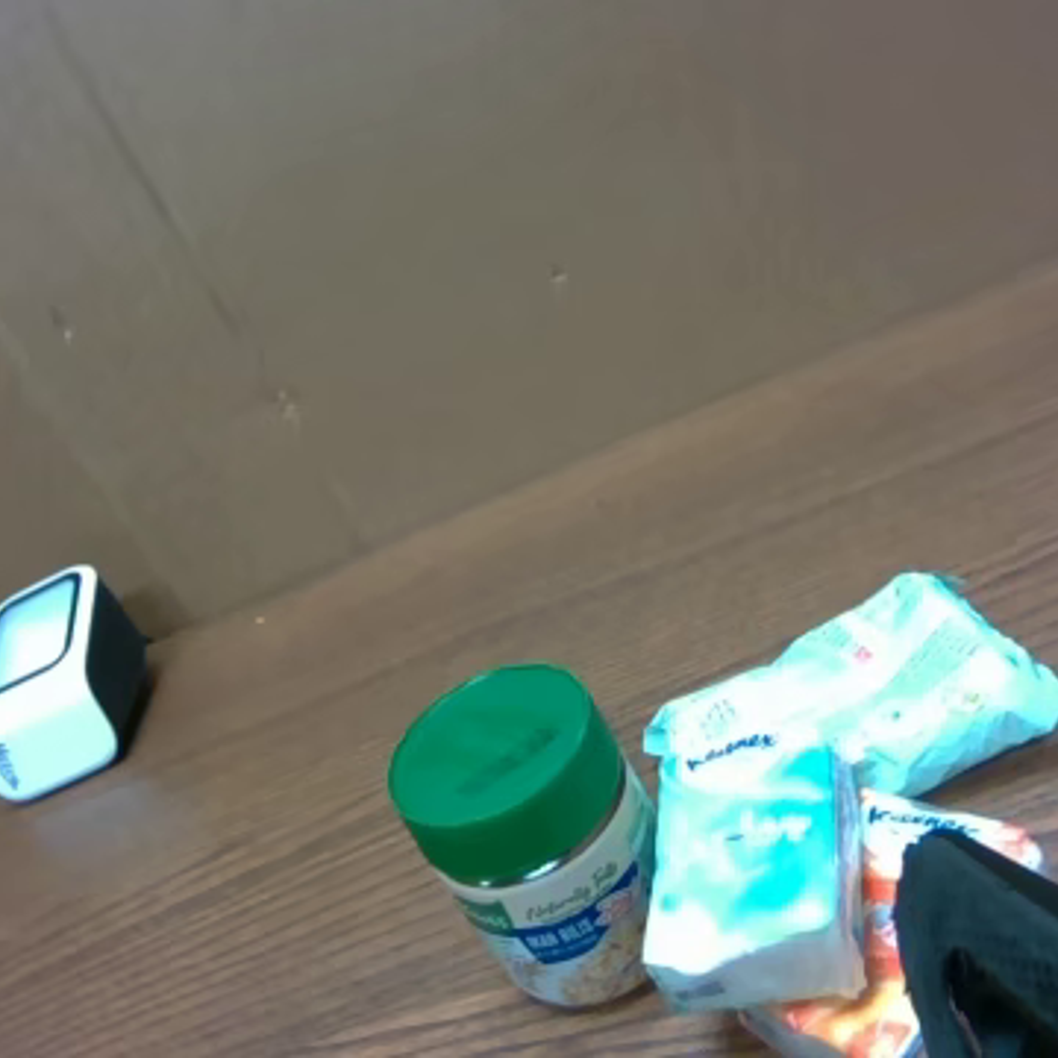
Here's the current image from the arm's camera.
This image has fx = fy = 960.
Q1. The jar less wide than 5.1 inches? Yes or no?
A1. Yes

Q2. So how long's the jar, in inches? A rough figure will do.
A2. Approximately 4 inches

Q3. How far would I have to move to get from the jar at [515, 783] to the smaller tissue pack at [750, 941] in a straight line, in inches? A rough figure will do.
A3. Approximately 3 inches

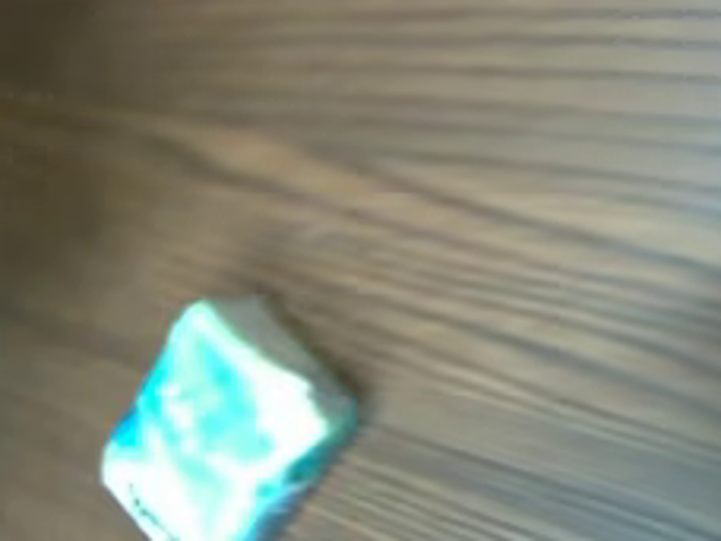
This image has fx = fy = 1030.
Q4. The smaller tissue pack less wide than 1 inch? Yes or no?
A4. No

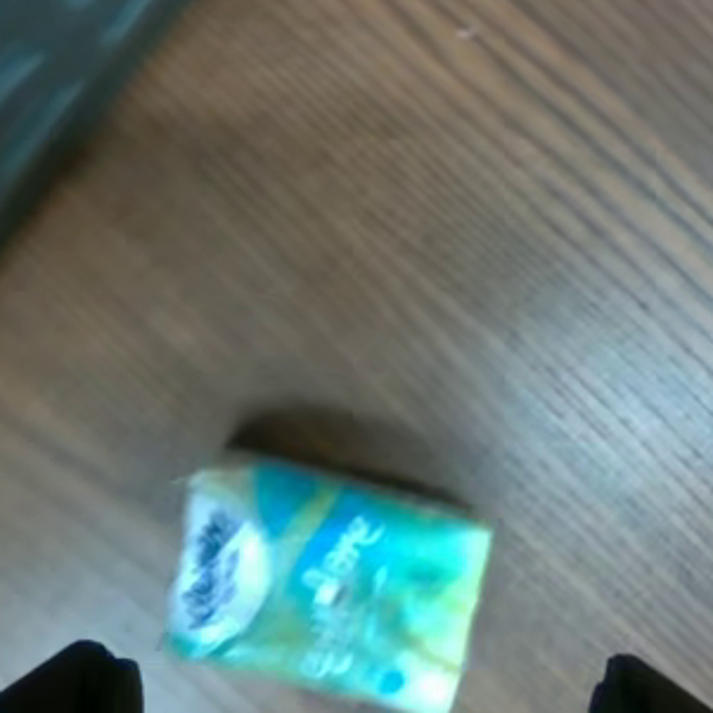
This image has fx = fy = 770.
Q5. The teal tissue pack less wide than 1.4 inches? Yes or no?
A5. No

